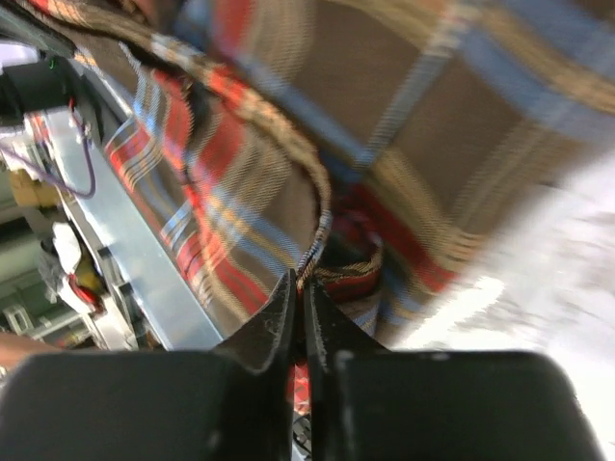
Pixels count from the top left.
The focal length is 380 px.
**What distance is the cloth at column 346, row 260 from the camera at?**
14.8 centimeters

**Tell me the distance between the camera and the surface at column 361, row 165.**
14.2 centimeters

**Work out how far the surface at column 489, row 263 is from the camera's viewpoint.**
13.8 centimeters

